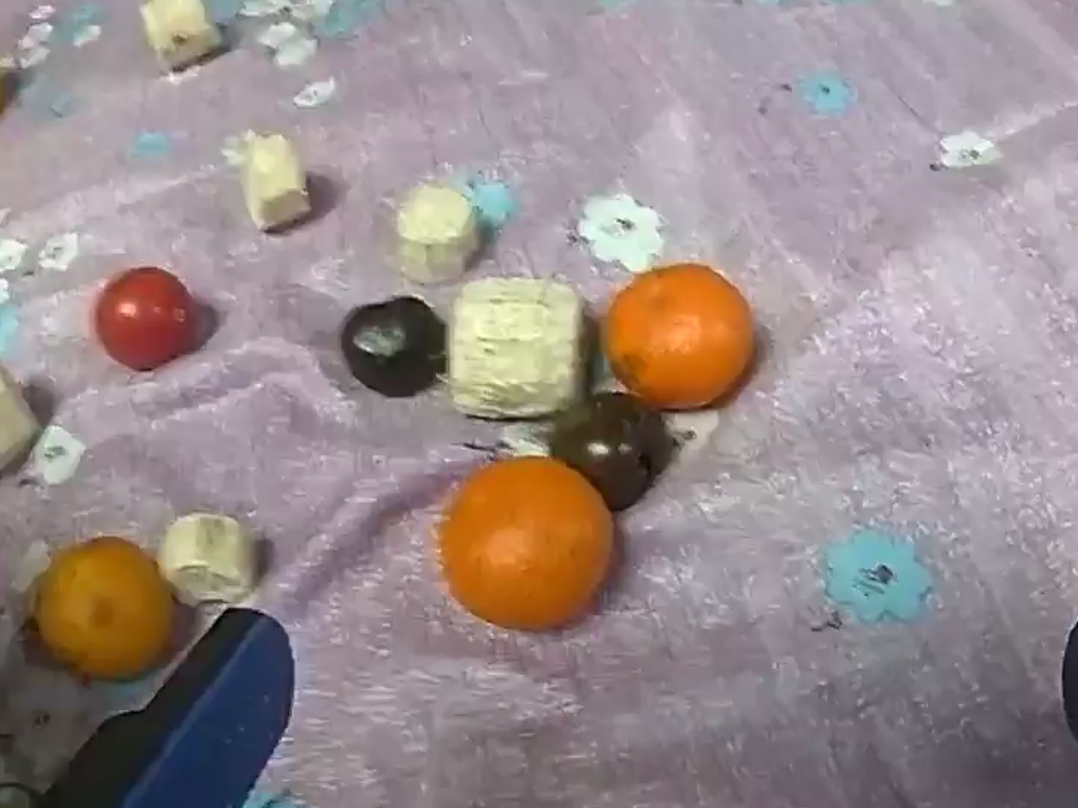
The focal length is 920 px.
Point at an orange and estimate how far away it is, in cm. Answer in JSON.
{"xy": [524, 535], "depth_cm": 16.6}
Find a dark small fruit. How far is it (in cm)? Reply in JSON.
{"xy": [392, 341], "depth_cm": 21.3}
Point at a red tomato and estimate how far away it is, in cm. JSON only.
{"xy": [146, 315], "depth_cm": 21.6}
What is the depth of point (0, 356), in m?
0.23
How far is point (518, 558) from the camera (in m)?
0.17
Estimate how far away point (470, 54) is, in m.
0.33
